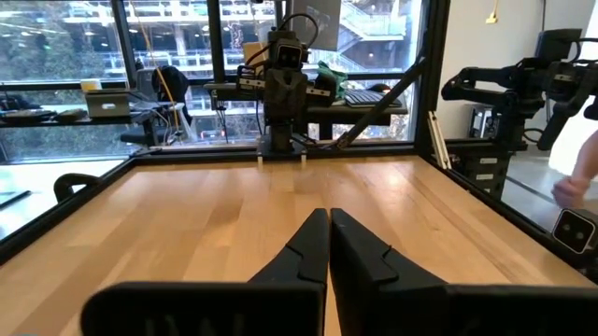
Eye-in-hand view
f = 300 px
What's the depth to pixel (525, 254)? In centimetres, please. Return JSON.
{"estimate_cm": 39.8}
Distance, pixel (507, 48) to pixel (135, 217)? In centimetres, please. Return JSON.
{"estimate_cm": 340.1}
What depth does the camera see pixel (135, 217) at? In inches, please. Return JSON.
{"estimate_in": 20.1}
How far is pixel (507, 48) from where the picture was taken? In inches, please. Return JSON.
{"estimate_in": 109.9}
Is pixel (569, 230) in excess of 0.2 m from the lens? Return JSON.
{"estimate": true}
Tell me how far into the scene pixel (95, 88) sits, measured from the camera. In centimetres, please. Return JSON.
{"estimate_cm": 192.1}
